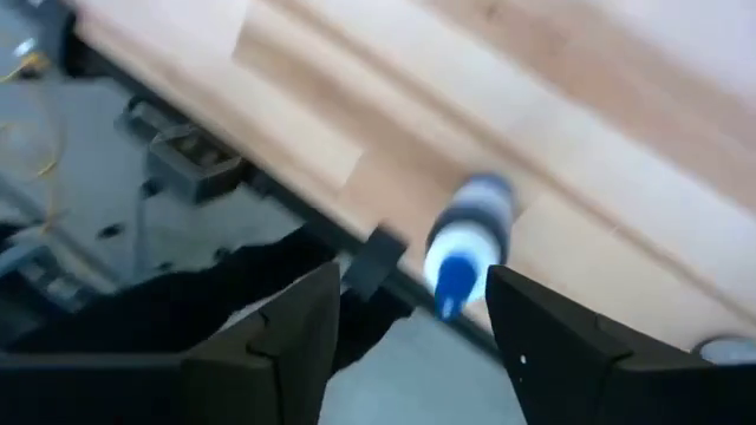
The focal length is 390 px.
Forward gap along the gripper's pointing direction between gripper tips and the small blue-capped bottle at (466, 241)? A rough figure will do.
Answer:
4 centimeters
